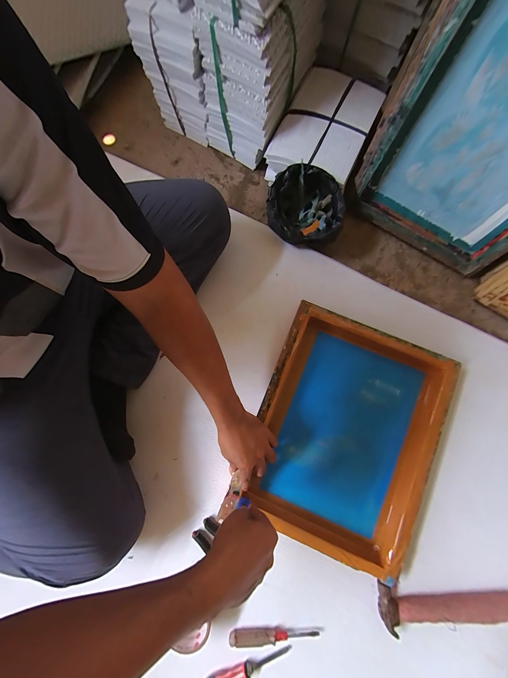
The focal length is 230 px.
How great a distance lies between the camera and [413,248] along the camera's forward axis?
22.46 inches

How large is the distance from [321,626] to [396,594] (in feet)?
0.510

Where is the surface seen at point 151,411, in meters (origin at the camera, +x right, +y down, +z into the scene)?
(-0.229, 0.161, 0.516)

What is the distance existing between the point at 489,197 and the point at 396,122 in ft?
0.763

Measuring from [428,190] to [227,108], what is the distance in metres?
0.474

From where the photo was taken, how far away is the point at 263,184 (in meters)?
0.620

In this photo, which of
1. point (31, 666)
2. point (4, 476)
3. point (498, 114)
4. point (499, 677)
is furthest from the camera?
point (499, 677)

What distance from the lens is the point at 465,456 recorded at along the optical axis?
515 mm

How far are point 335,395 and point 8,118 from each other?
56.6cm

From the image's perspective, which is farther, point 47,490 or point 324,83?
point 324,83

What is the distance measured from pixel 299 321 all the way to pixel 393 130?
15.71 inches

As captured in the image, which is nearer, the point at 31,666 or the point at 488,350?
the point at 31,666

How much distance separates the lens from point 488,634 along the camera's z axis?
16.85 inches

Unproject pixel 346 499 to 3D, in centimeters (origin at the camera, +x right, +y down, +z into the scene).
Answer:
(19.0, 32.7, 47.3)

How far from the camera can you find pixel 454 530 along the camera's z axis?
1.586 ft

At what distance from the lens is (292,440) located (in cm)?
50.7

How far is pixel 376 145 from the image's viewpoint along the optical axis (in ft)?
1.520

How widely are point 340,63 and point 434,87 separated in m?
0.306

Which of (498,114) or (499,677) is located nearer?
(498,114)

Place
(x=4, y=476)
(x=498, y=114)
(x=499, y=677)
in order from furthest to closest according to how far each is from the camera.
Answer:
(x=499, y=677) → (x=498, y=114) → (x=4, y=476)

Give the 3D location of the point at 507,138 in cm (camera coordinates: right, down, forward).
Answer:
(42.7, -33.8, 39.1)

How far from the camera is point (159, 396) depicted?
1.716ft

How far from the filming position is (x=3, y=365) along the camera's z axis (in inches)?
11.72
